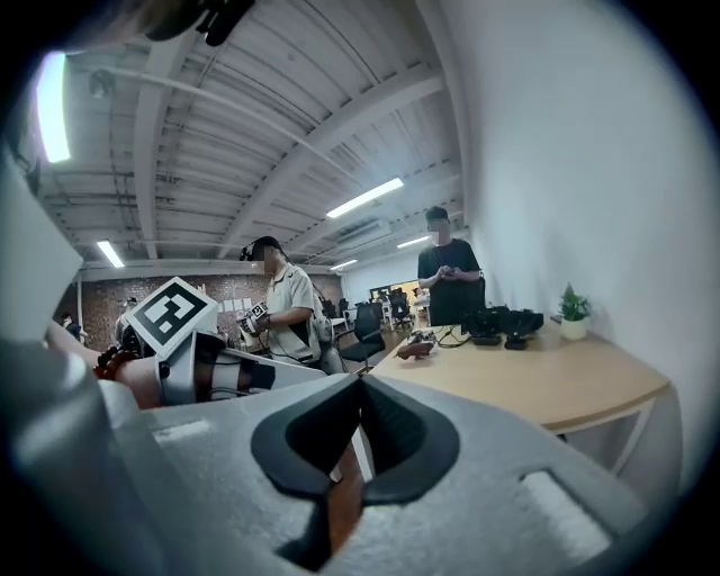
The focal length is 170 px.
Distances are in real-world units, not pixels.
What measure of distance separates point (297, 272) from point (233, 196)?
91.04 inches

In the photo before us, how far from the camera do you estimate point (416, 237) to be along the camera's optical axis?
4.37m

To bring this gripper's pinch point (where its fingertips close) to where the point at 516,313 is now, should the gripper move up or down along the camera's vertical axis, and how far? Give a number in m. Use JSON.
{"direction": "down", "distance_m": 0.053}

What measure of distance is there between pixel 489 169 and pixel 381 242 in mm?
3448

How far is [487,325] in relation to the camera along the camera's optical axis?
0.80 metres

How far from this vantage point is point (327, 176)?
2191 mm

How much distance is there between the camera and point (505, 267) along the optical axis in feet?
4.80

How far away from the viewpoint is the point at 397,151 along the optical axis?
75.93 inches

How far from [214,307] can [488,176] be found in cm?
207.5

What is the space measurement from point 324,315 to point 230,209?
2749 millimetres

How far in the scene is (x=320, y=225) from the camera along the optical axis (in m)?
3.64

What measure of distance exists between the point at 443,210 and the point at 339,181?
6.177 ft

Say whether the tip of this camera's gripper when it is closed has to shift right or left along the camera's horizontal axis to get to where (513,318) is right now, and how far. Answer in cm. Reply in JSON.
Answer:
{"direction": "right", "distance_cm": 67.6}

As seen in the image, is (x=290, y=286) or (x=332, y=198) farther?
(x=332, y=198)

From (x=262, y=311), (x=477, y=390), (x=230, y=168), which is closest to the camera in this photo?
(x=477, y=390)

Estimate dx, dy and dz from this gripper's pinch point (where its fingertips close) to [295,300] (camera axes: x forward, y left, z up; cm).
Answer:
(84.5, 38.1, -1.5)

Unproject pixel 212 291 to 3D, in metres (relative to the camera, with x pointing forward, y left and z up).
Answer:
(3.560, 3.862, -0.068)

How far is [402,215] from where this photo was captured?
12.157 ft

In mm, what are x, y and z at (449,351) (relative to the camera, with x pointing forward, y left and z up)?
(736, -418, -298)

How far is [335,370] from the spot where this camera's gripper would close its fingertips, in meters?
1.21

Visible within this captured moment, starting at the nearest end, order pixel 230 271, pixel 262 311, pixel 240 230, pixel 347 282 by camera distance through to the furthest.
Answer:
pixel 262 311 < pixel 240 230 < pixel 230 271 < pixel 347 282

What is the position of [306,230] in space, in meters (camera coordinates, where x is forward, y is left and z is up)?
(3.683, 1.270, 1.358)

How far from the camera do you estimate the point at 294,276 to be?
39.56 inches

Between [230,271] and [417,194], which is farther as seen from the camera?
[230,271]

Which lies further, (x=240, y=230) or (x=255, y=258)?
(x=240, y=230)

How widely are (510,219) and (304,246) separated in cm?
400.7

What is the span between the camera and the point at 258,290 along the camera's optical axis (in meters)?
4.77
